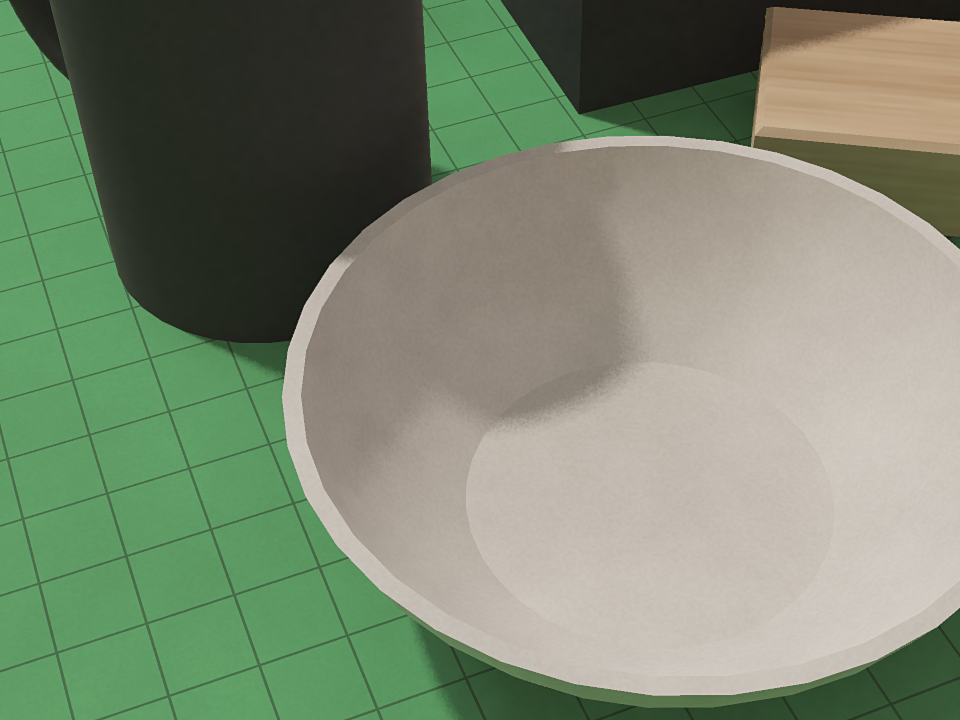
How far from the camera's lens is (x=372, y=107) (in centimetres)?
28.4

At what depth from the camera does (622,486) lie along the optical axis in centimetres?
27.9

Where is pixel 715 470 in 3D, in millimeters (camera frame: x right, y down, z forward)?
(42, 20, 281)

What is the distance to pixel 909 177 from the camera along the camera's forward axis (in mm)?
318

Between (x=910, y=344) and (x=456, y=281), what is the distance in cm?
8.2

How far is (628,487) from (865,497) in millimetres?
41

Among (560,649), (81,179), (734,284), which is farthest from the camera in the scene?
(81,179)

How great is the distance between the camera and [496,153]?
0.35m

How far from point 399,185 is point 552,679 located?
0.387 feet

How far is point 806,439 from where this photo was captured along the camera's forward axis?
0.938 feet

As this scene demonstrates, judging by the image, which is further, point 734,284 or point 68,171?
point 68,171

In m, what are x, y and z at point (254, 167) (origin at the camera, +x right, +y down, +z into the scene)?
(-0.040, -0.034, 0.280)

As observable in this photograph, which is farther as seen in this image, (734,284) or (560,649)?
(734,284)

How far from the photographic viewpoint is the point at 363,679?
0.845 feet

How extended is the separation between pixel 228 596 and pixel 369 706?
3.3 cm

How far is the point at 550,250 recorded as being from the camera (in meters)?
0.30

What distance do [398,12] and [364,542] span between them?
0.316ft

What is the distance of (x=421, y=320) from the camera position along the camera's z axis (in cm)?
28.7

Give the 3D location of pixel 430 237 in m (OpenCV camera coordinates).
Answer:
(-0.009, -0.022, 0.288)

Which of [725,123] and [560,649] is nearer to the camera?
[560,649]

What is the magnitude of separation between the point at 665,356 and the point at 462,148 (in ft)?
0.26

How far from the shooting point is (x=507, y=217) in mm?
295

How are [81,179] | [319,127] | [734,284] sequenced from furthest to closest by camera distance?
1. [81,179]
2. [734,284]
3. [319,127]
